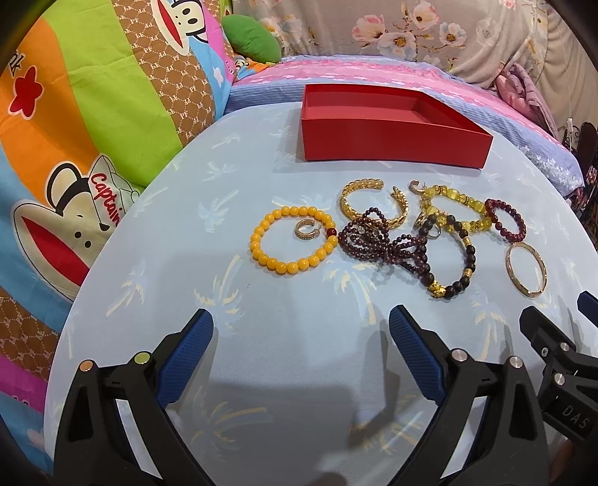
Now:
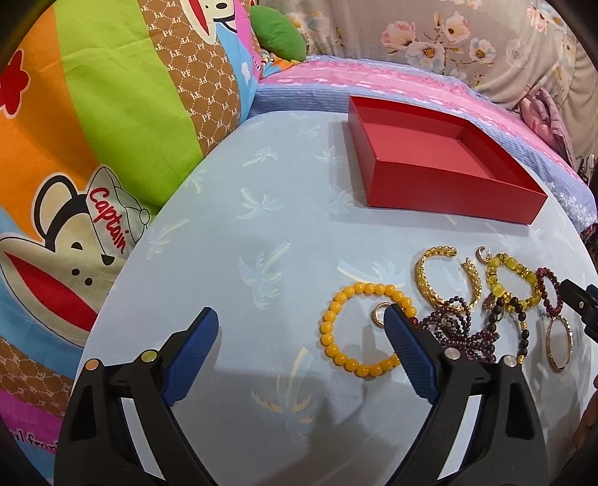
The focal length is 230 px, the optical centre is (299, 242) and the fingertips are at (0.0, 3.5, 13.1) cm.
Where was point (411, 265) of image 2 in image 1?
[338, 196]
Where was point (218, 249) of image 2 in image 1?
[185, 202]
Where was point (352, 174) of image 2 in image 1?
[298, 142]
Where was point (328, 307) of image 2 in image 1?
[259, 226]
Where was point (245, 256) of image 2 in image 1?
[204, 202]
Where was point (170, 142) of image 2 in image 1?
[154, 135]
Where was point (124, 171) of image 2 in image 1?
[118, 158]
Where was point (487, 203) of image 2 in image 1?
[426, 148]
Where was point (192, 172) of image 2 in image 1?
[172, 159]
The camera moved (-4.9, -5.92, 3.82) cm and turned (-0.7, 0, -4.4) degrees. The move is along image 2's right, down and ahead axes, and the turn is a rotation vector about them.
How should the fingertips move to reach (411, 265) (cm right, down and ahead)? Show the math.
In image 1: (338, 196)
Lens distortion: too large to triangulate
Depth ≈ 16.2 cm
Right of the camera ≈ 8.7 cm
Down from the camera ≈ 1.8 cm
From the fingertips = (right, down, depth) - fingertips = (8.7, 1.8, 16.2) - (0.0, 3.5, 13.1) = (8.7, -1.7, 3.1) cm
Between the fingers? no
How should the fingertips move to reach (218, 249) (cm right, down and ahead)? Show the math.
In image 1: (185, 202)
Lens distortion: too large to triangulate
Depth ≈ 17.7 cm
Right of the camera ≈ -6.5 cm
Down from the camera ≈ 0.6 cm
From the fingertips = (right, down, depth) - fingertips = (-6.5, 0.6, 17.7) - (0.0, 3.5, 13.1) = (-6.5, -2.9, 4.6) cm
Between the fingers? no
